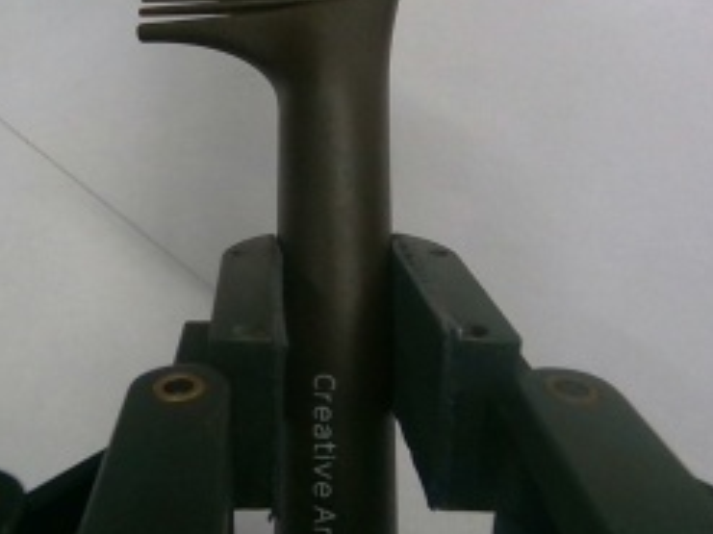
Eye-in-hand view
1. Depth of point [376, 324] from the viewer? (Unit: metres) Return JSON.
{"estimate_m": 0.090}
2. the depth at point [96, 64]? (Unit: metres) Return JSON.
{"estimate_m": 0.203}
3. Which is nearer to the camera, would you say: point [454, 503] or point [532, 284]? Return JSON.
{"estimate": "point [454, 503]"}
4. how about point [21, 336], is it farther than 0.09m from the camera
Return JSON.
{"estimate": true}
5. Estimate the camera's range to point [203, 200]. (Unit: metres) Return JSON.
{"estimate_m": 0.186}
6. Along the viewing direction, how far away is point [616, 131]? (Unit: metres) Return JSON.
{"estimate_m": 0.210}
